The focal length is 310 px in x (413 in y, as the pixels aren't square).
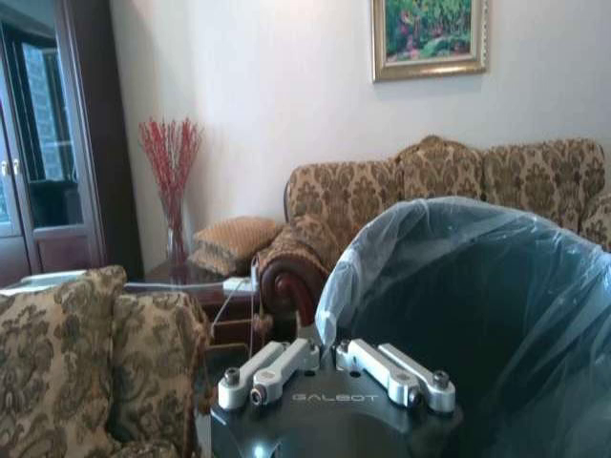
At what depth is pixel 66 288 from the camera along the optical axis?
0.874 metres

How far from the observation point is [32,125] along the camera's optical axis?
1893 millimetres

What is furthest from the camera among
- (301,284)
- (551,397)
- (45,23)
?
(45,23)

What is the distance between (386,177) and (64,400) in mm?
1795

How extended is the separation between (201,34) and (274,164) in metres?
0.856

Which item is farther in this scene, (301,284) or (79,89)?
(79,89)

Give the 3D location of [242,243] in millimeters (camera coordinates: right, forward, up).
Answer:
(-388, 1819, -57)

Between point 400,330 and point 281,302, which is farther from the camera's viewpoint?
point 281,302

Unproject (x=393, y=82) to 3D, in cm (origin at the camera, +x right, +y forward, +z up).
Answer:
(62.9, 226.7, 81.6)

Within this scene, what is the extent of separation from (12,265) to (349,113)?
92.46 inches

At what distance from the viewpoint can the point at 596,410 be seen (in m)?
0.212

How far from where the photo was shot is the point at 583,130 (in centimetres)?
229.3

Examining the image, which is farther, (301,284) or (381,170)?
(381,170)

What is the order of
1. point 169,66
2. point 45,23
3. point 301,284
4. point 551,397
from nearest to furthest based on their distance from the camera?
point 551,397, point 301,284, point 45,23, point 169,66

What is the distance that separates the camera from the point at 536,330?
9.58 inches

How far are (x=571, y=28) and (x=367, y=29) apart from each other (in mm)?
1479

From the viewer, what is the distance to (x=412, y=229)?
0.251m

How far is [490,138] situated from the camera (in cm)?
230.2

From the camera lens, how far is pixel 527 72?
7.396ft

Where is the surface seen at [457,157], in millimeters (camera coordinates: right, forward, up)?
(998, 2054, 364)

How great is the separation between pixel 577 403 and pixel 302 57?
89.72 inches

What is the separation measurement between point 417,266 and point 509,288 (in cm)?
7.5

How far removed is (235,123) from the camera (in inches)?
89.84
